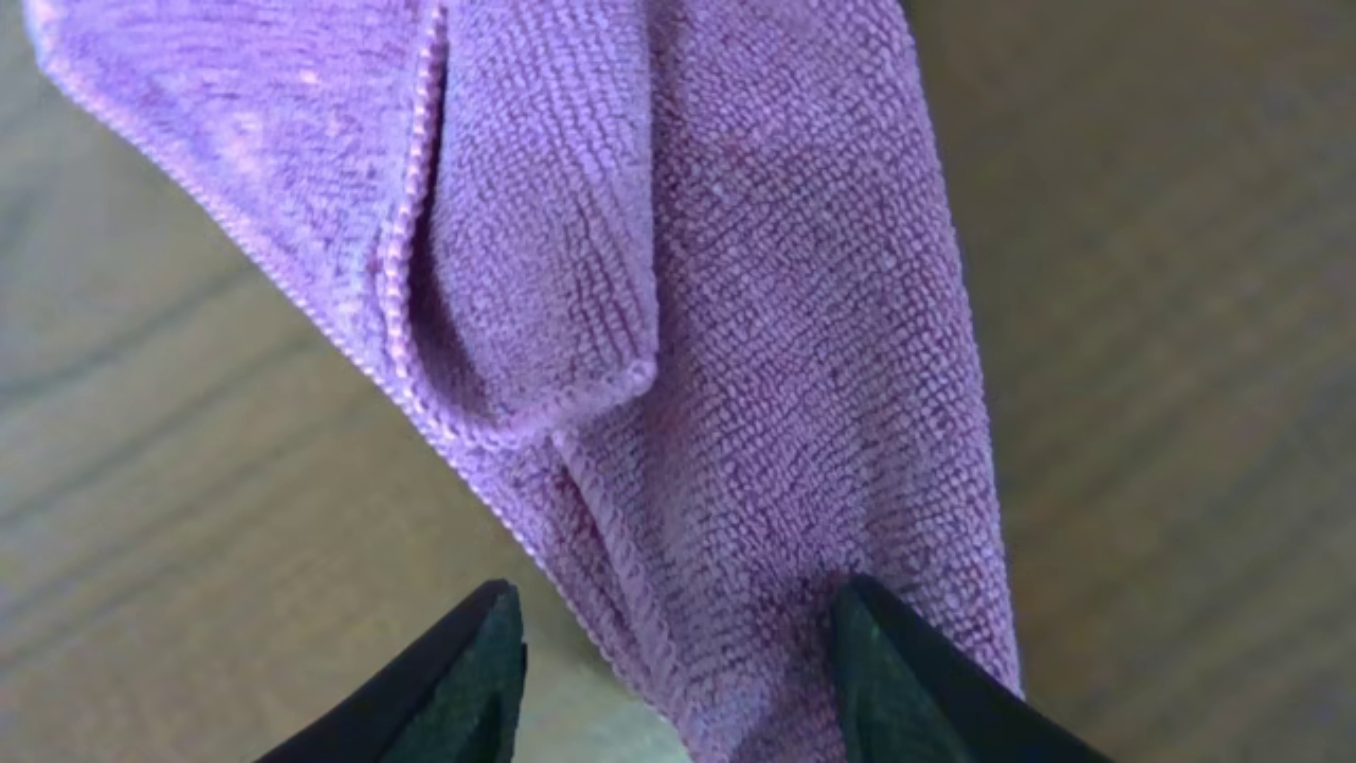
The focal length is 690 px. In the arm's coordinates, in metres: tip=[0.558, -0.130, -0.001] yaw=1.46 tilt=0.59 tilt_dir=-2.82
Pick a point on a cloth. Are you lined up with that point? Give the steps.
Cloth: pixel (585, 202)
Where the gripper would land: (674, 627)
Error right in the picture ≈ -0.008 m
Error up in the picture ≈ 0.057 m
Picture right, in the arm's axes = (cos(yaw), sin(yaw)) = (cos(1.46), sin(1.46)) = (0.111, 0.994)
Picture up, in the arm's axes = (-sin(yaw), cos(yaw)) = (-0.994, 0.111)
Move = error right × picture right + error up × picture up = -0.008 × (0.111, 0.994) + 0.057 × (-0.994, 0.111) = (-0.058, -0.002) m
Goal = tip + move = (0.558, -0.130) + (-0.058, -0.002) = (0.500, -0.132) m
Distance to move = √((-0.058)² + (-0.002)²) = 0.058 m
Lined up (within 0.02 m)? 0.058 ≥ 0.02, so no
